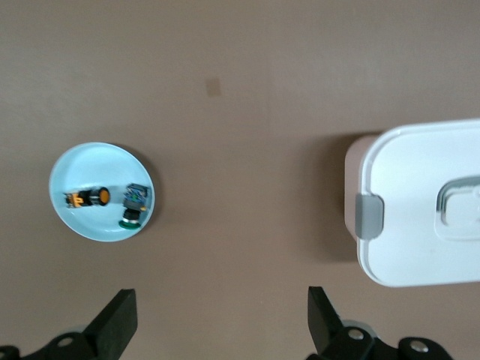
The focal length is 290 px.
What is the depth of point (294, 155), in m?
0.53
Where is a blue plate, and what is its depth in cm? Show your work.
Pixel: (91, 165)
Endpoints: (49, 192), (154, 192)
Span in pixels = 154 - 49 = 105 px
Real span: about 19.0 cm
Distance from the camera = focal length * real span / span in pixels = 290 * 19.0 / 105 = 52.5 cm
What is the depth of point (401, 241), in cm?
41.1
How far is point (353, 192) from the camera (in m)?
0.44
